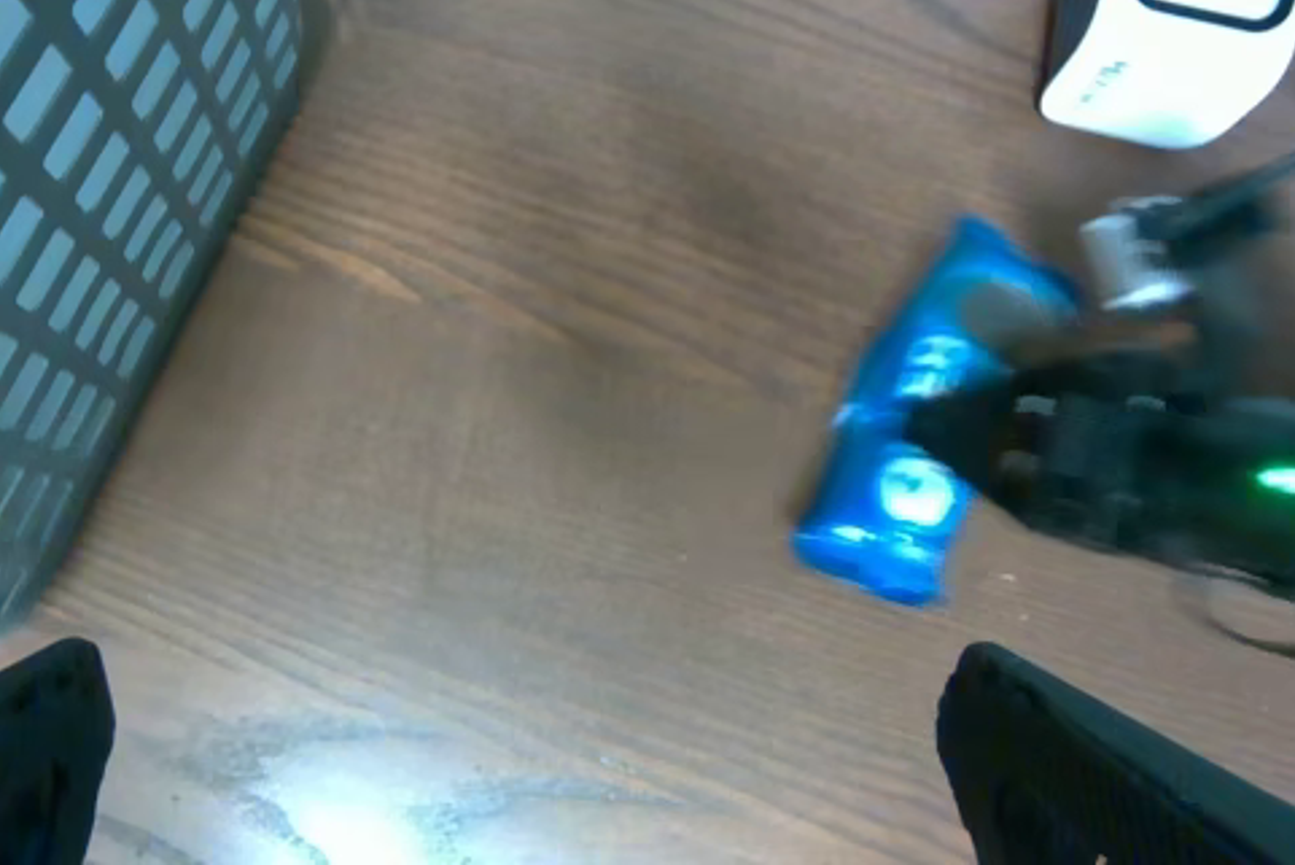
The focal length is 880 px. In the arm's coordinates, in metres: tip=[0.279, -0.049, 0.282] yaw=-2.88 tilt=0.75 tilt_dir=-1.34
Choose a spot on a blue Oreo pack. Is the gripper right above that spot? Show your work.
Blue Oreo pack: pixel (876, 532)
Going straight down, the gripper lands at: (493, 656)
Gap right in the picture ≈ 0.152 m
Gap up in the picture ≈ 0.049 m
Picture right, in the arm's axes = (cos(yaw), sin(yaw)) = (cos(-2.88), sin(-2.88)) = (-0.966, -0.259)
Picture up, in the arm's axes = (-sin(yaw), cos(yaw)) = (0.259, -0.966)
Move = gap right × picture right + gap up × picture up = 0.152 × (-0.966, -0.259) + 0.049 × (0.259, -0.966) = (-0.134, -0.087) m
Goal = tip + move = (0.279, -0.049) + (-0.134, -0.087) = (0.145, -0.136) m
Length of the move = √((-0.134)² + (-0.087)²) = 0.160 m
Lined up (within 0.02 m)? 0.160 ≥ 0.02, so no
